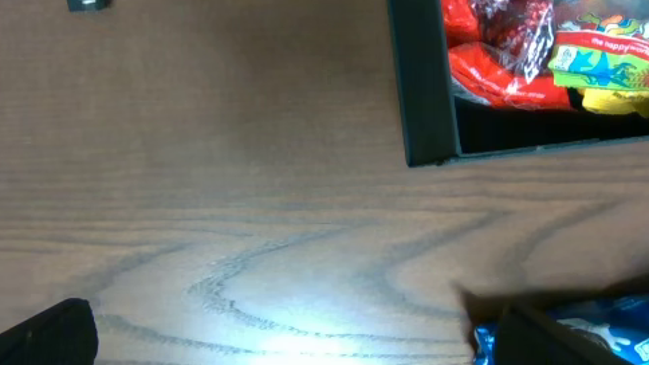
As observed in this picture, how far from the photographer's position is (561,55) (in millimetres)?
246

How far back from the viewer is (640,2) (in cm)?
24.4

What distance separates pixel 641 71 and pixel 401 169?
0.145m

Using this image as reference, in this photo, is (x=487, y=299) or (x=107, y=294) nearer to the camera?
(x=107, y=294)

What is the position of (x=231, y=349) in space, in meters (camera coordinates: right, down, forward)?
(-0.064, 0.113, 0.293)

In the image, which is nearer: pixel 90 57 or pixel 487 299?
pixel 90 57

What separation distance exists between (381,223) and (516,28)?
0.471ft

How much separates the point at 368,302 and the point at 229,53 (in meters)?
0.195

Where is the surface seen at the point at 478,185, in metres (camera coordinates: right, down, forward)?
(0.105, 0.002, 0.310)

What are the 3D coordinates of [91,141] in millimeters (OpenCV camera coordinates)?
(-159, -28, 285)

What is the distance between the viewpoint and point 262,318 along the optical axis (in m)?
0.295

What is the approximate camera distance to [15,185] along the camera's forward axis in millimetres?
279

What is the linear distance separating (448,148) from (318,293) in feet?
0.452

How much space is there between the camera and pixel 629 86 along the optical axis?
0.850 feet

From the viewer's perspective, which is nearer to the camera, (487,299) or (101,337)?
(101,337)

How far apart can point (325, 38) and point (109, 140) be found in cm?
16.4

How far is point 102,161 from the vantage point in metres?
0.285

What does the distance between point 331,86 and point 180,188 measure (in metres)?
0.125

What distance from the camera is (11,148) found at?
279mm

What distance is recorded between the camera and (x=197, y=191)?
0.291m

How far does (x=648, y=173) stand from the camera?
1.054 ft
